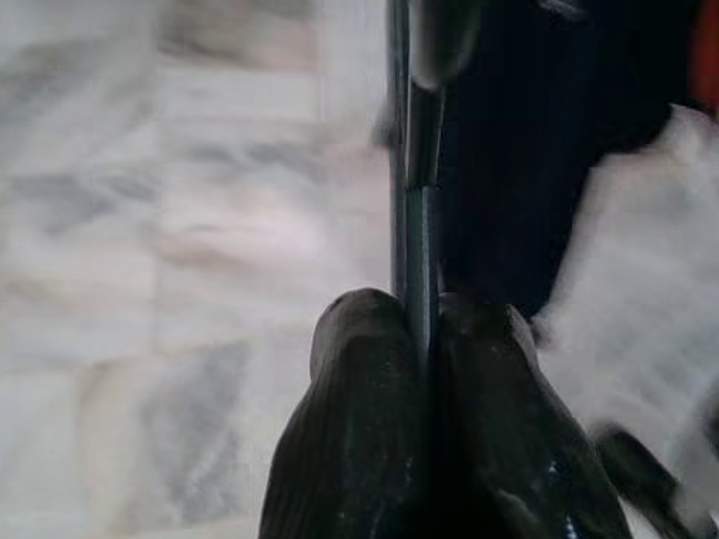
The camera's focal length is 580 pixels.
Input: Can you tell me which is farther away, point column 457, row 3 or point column 334, row 180? Return JSON.
Output: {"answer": "point column 334, row 180"}
Input: Find the real distance, not the image one, between point column 718, row 468 and point column 702, row 188. (Unit: cm) No need to be exact. Return JSON.
Output: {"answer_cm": 60}
Input: Point column 718, row 468 is it farther from camera than point column 702, row 188? Return JSON.
Output: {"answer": false}
Input: please estimate depth for point column 258, row 350
(Unit: cm) No need to be exact. Return JSON.
Output: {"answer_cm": 85}
